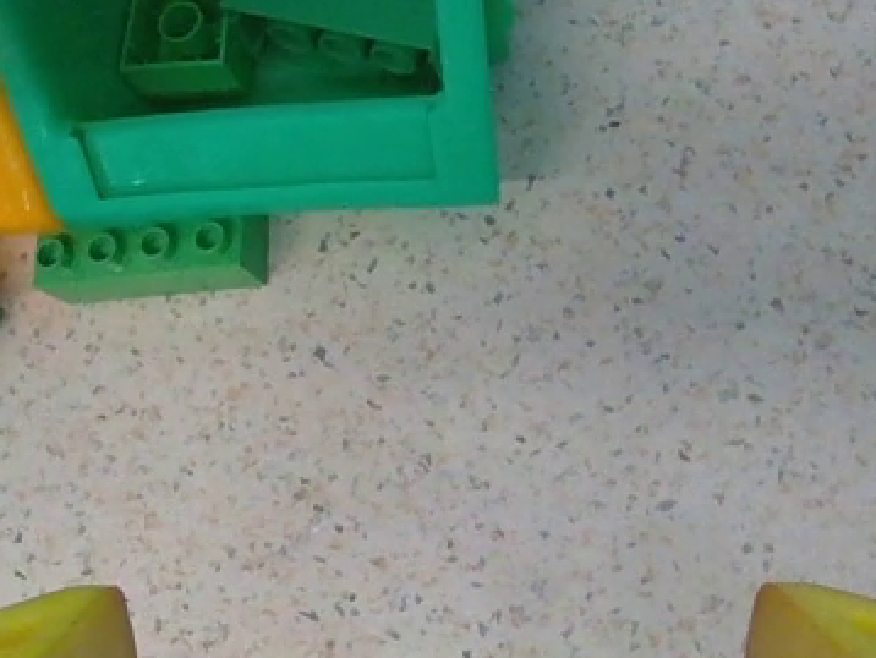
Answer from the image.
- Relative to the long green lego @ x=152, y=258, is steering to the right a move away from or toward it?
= away from
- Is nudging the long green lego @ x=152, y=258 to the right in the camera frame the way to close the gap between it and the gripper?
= yes
